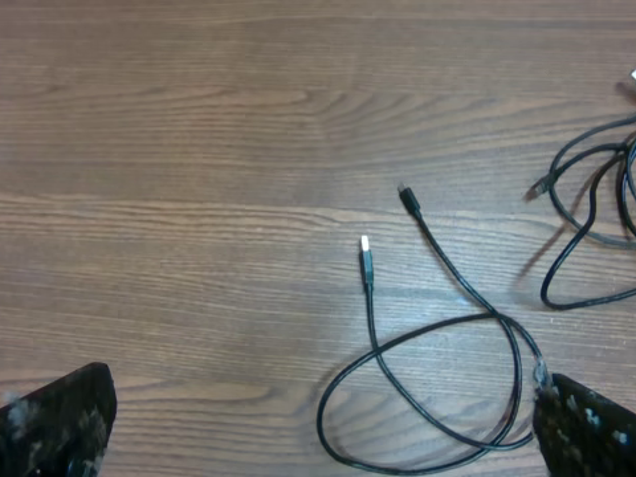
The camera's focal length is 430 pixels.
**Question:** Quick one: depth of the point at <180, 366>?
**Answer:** Approx. 37.9 centimeters.

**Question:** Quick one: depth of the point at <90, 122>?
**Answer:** Approx. 44.5 centimeters.

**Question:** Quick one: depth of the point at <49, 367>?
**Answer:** Approx. 38.9 centimeters.

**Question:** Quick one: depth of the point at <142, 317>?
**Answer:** Approx. 39.3 centimeters.

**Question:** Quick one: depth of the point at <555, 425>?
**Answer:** Approx. 8.6 centimeters.

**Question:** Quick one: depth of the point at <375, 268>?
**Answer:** Approx. 38.7 centimeters.

